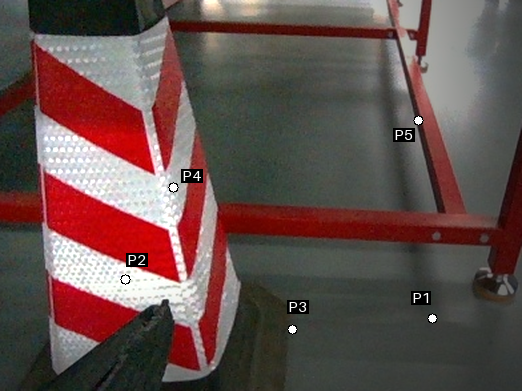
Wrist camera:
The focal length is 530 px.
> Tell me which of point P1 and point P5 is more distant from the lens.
point P5
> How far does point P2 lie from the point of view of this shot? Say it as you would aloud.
sixty-two centimetres
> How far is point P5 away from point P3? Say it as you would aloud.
sixty-five centimetres
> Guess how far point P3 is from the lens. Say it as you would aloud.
eighty-eight centimetres
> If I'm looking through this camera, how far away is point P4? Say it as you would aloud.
fifty-nine centimetres
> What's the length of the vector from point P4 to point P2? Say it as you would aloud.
twelve centimetres
